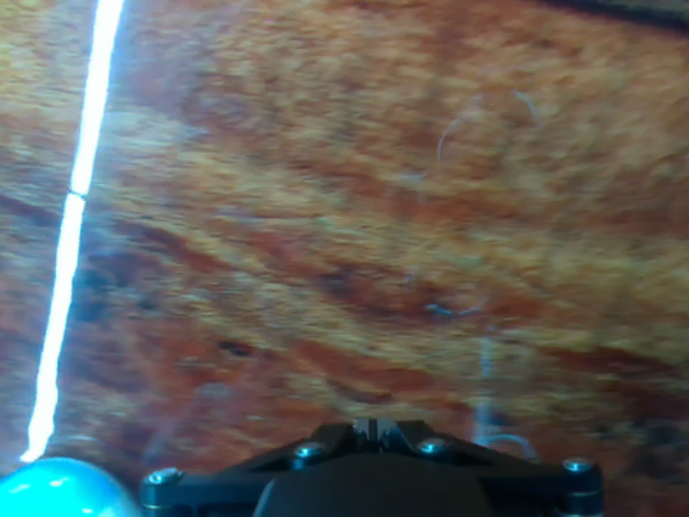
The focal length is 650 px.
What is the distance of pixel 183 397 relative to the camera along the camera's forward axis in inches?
15.43

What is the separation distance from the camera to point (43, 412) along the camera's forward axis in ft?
1.362

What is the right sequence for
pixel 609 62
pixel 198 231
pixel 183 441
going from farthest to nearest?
pixel 183 441 > pixel 198 231 > pixel 609 62

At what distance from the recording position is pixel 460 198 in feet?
1.075

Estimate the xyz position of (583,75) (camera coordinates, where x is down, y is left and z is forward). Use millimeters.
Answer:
(-86, -113, 301)

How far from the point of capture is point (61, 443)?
0.418 metres

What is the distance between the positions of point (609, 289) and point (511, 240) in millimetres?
55

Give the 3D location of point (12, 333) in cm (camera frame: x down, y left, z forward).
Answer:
(4.5, 19.9, 40.5)

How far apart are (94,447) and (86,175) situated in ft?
0.555

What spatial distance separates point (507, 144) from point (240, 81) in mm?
139

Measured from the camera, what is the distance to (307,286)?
1.172ft

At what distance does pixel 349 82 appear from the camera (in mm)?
325

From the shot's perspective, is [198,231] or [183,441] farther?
[183,441]

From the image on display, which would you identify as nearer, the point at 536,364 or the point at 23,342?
the point at 536,364

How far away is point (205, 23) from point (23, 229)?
161 mm

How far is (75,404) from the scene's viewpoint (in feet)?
1.341

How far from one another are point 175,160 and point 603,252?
0.750 ft

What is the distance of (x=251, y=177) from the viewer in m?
0.348

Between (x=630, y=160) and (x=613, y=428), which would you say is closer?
(x=630, y=160)

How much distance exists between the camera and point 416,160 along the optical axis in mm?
327

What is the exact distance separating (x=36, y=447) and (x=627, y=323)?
0.362 meters

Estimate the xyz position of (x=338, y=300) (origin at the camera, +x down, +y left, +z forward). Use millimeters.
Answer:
(23, 3, 356)

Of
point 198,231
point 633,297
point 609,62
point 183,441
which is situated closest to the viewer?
point 609,62
